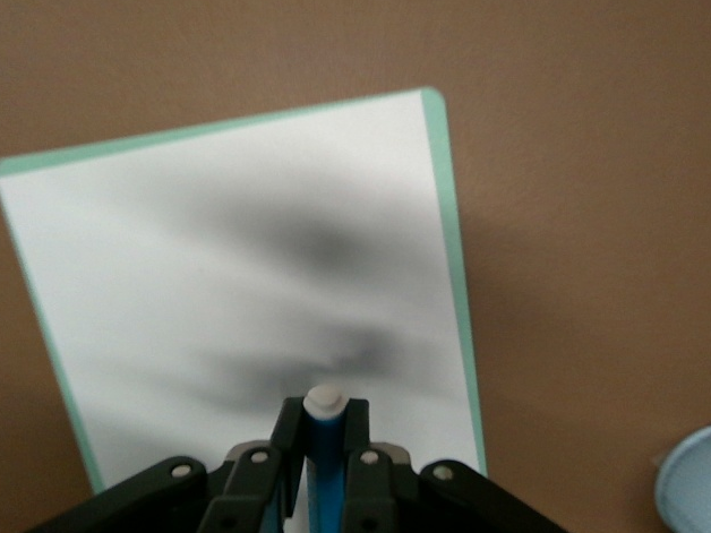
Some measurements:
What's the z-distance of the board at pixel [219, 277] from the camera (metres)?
Approx. 0.225 metres.
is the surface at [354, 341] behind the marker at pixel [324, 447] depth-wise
Yes.
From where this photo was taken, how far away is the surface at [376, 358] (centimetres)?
Approx. 23.4 centimetres.
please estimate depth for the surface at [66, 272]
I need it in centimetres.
Approx. 22.4 centimetres.
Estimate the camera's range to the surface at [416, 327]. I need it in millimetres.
Approx. 232 millimetres.
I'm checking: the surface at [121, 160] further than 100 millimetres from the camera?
Yes.
